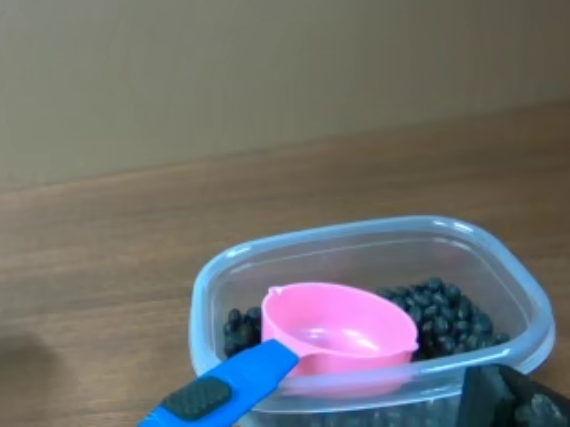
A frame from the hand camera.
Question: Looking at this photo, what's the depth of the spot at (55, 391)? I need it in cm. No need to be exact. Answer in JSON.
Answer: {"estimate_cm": 36}

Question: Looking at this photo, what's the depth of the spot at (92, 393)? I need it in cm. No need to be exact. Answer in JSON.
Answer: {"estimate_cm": 35}

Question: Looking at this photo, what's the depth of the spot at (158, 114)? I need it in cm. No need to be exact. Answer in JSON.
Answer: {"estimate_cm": 59}

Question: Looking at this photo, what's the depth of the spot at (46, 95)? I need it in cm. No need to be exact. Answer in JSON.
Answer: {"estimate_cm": 56}

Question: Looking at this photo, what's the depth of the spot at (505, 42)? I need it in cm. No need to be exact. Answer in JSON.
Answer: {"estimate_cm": 61}

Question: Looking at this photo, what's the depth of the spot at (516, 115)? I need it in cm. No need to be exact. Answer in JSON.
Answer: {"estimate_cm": 63}

